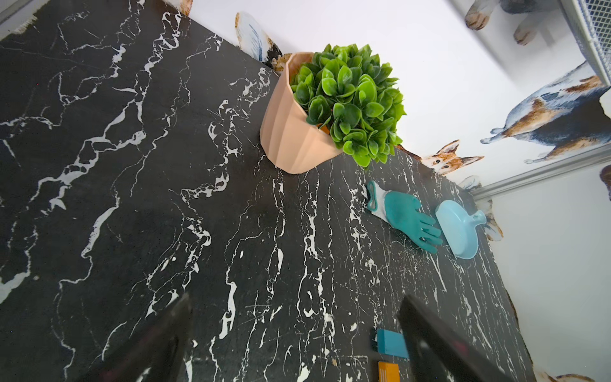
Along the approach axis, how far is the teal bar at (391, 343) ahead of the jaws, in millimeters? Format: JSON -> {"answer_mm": 124}
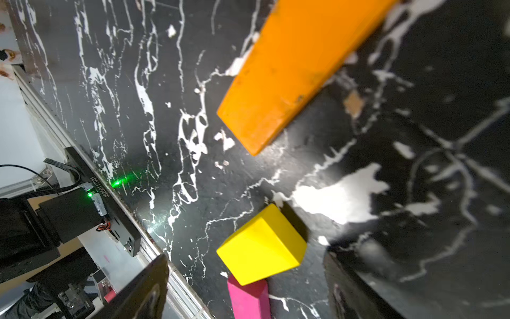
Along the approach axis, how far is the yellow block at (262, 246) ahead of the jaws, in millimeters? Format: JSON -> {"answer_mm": 9}
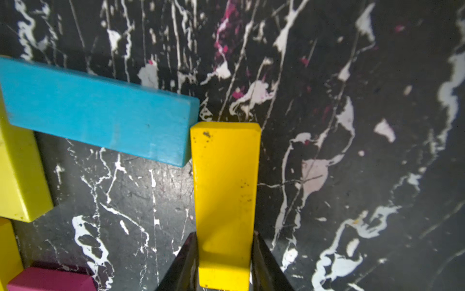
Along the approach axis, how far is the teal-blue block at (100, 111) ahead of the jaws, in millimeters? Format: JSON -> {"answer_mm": 9}
